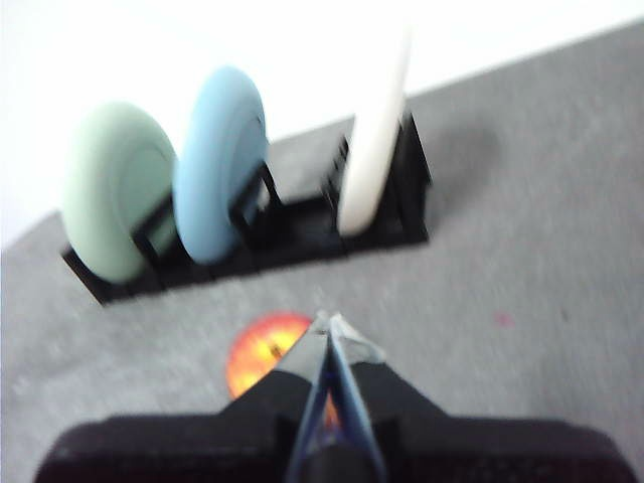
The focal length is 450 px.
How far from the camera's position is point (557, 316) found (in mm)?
290

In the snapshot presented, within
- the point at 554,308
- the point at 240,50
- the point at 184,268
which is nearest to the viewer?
the point at 554,308

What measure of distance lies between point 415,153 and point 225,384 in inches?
10.86

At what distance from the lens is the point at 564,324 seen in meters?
0.284

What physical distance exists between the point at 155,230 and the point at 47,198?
64.5cm

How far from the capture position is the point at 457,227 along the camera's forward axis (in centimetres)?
40.9

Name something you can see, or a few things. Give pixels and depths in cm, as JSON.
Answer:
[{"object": "apple", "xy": [259, 348], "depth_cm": 27.8}, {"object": "green plate", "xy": [118, 188], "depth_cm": 45.5}]

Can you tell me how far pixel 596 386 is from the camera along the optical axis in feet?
0.803

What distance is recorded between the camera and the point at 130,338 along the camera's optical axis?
1.505 feet

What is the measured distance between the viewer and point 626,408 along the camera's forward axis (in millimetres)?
230

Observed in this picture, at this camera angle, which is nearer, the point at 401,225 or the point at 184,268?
the point at 401,225

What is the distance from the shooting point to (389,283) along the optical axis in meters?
0.381

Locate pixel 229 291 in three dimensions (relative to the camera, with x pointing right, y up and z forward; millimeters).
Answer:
(-102, -52, 464)

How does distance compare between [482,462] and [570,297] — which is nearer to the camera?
[482,462]

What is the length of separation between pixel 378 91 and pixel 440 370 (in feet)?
0.629

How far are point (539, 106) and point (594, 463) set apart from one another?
1.882 feet

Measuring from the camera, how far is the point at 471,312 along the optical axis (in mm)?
321

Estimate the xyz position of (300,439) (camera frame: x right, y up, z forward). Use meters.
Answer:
(-0.005, -0.035, 0.079)
